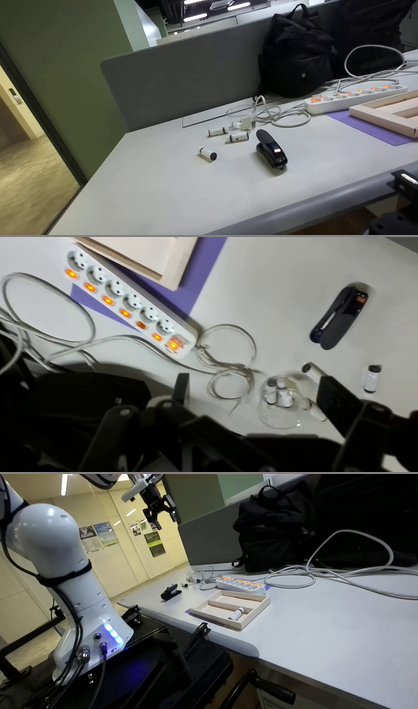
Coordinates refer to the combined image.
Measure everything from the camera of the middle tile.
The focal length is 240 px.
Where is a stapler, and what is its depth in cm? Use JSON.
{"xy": [339, 316], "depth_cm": 45.4}
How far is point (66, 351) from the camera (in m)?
0.61
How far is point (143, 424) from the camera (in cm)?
11.0
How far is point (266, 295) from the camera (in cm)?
50.1
